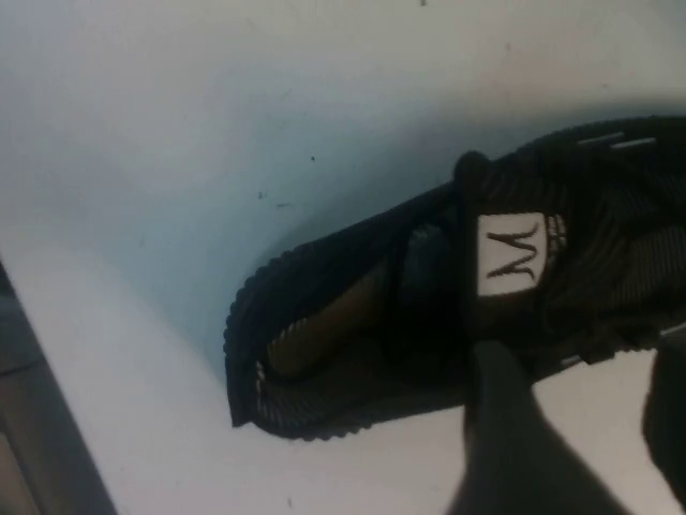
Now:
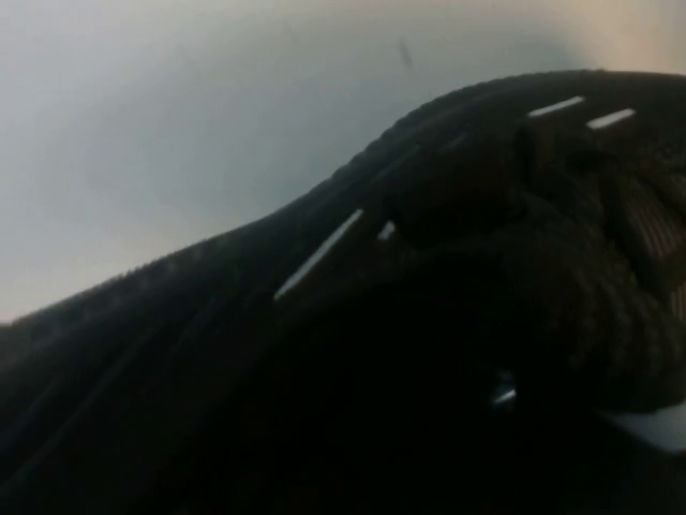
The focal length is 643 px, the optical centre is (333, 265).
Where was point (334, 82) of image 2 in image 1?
[367, 20]
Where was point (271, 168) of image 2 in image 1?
[320, 94]
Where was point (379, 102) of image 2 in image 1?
[405, 33]
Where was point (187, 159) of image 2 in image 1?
[252, 92]
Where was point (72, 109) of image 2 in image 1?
[160, 61]
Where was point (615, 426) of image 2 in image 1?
on the gripper
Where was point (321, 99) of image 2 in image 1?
[357, 35]
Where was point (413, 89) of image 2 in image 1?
[432, 20]
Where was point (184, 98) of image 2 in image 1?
[247, 44]
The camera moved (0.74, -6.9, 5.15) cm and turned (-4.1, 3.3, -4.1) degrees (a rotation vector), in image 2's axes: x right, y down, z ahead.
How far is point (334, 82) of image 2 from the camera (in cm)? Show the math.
In image 1: (367, 20)
Lens distortion: small
Without the rotation = (367, 20) rotated by (4.1, -3.3, 4.1) degrees = (350, -32)
Shift in y = -32 − 82 = -114 px
Pixels from centre = -32 − 265 = -297 px
Depth = (focal length × move down − pixels from centre × move ahead) / shift = (643 × (-6.9) − (-297) × 5.15) / (-114) = (-4436.7 − (-1529.55)) / (-114) = -2907.15 / (-114) = 25.5 cm
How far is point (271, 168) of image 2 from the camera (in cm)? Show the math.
In image 1: (320, 94)
Lens distortion: small
Without the rotation = (320, 94) rotated by (4.1, -3.3, 4.1) degrees = (296, 41)
Shift in y = 41 − 168 = -127 px
Pixels from centre = 41 − 265 = -224 px
Depth = (focal length × move down − pixels from centre × move ahead) / shift = (643 × (-6.9) − (-224) × 5.15) / (-127) = (-4436.7 − (-1153.6)) / (-127) = -3283.1 / (-127) = 25.9 cm
